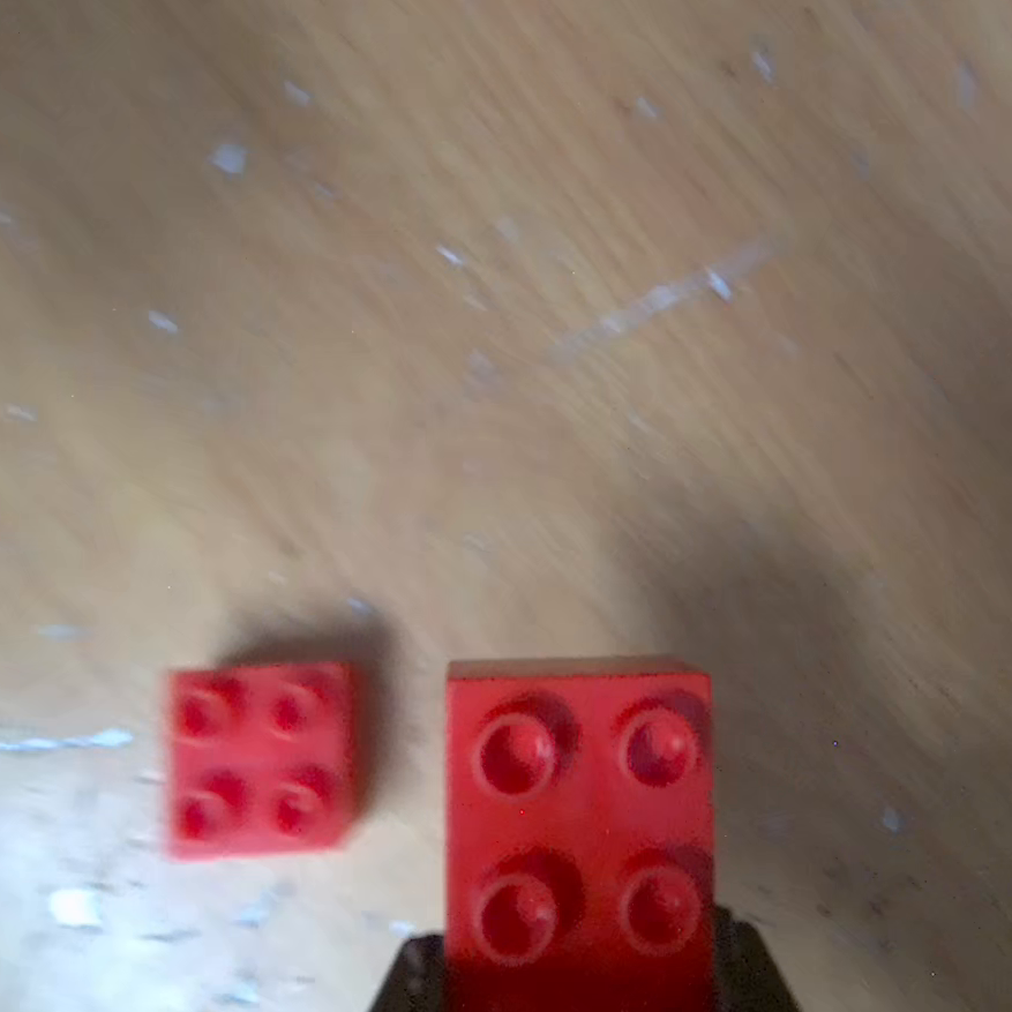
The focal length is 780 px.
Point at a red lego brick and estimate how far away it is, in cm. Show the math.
Location: (578, 750)
Edge pixels: (445, 947), (711, 946)
Size in pixels = √((711 - 445)² + (947 - 946)²) = 266 px
True size ≈ 2.8 cm
Depth = focal length · true size / size in pixels = 780 · 2.8 / 266 = 8.2 cm
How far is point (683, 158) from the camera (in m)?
0.182
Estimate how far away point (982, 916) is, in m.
0.163
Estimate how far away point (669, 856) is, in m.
0.084
